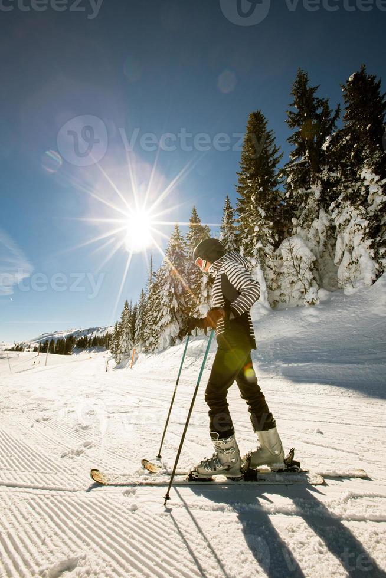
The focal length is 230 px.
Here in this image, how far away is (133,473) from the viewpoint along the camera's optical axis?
2.38 meters

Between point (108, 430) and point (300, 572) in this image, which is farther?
point (108, 430)

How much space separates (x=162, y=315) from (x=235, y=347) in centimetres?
2411

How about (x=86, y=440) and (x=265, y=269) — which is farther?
(x=265, y=269)

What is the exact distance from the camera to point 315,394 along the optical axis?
6.30m

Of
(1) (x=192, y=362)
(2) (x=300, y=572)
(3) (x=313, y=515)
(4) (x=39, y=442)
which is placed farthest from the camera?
(1) (x=192, y=362)

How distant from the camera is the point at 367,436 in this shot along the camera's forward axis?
132 inches

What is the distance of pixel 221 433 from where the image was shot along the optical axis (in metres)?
2.32

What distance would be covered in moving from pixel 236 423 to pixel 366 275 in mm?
12953

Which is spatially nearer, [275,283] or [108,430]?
[108,430]

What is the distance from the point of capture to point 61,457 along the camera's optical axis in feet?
9.12

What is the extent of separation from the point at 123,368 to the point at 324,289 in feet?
77.3

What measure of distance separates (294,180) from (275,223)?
330cm

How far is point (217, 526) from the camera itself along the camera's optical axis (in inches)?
64.0

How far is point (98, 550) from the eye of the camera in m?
1.45

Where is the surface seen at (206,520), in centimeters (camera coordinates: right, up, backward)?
(10, -167, -169)

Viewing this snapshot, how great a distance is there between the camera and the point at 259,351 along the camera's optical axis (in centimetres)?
1226

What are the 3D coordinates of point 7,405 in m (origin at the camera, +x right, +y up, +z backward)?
(-4.47, -2.81, -5.67)

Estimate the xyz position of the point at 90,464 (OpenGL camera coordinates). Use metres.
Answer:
(-1.14, -1.94, -2.60)

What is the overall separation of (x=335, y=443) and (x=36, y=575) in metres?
3.36

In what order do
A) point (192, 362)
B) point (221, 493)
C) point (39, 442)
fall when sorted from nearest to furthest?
point (221, 493)
point (39, 442)
point (192, 362)

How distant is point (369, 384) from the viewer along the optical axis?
6523mm

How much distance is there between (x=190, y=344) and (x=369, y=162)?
15.5 meters
